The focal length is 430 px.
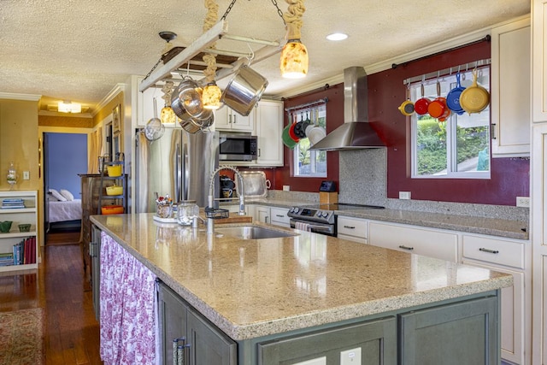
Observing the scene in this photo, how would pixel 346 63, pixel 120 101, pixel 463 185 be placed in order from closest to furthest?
pixel 463 185
pixel 346 63
pixel 120 101

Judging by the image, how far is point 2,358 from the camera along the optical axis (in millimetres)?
2963

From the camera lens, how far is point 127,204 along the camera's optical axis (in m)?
5.16

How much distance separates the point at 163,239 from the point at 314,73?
10.2ft

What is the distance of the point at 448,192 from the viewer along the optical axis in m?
3.72

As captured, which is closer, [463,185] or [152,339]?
[152,339]

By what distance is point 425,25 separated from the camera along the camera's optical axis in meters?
3.26

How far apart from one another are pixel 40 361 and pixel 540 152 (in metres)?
3.45

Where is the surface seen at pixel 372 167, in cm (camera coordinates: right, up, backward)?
(103, 15, -451)

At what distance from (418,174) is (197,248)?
8.66ft

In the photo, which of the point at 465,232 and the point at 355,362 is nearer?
the point at 355,362

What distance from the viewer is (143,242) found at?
7.45 ft

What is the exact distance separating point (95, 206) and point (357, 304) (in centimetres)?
446

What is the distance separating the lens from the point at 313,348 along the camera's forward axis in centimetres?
116

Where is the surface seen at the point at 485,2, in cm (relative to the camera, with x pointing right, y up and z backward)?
(137, 116, -282)

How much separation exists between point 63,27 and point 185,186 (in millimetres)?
2137

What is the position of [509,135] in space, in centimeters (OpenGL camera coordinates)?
(162, 32, -298)

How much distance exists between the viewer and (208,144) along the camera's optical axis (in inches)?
199

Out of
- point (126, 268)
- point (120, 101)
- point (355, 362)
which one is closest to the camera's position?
point (355, 362)

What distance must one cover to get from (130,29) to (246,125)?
8.52 feet

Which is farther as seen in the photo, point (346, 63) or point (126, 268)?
point (346, 63)

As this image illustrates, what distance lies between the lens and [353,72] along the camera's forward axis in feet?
14.7

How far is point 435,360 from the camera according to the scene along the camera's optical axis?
1380 millimetres
